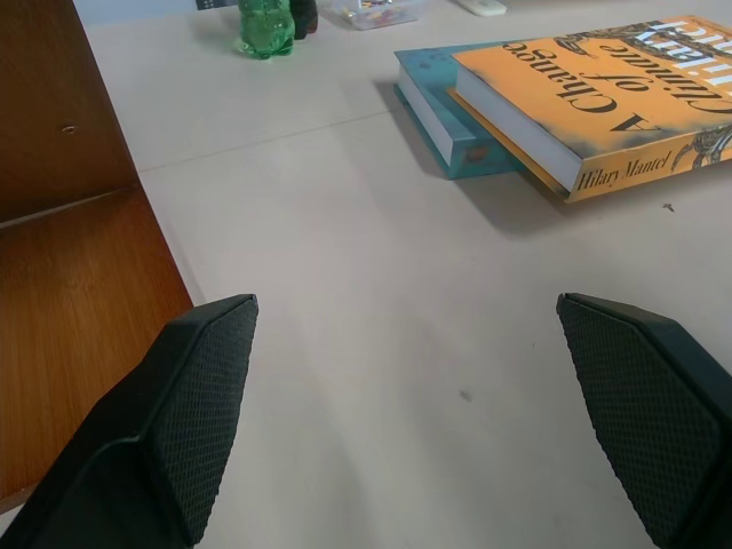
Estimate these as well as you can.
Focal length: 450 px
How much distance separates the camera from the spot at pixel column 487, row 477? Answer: 18.5 cm.
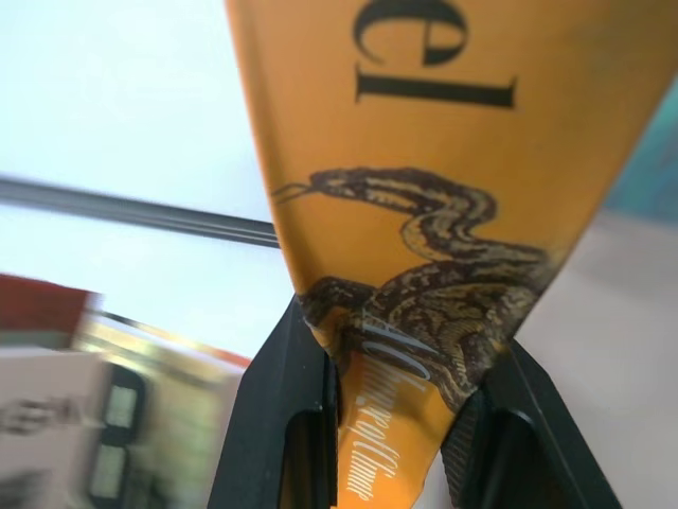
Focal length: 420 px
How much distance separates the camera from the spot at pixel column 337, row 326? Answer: 6.3 cm.
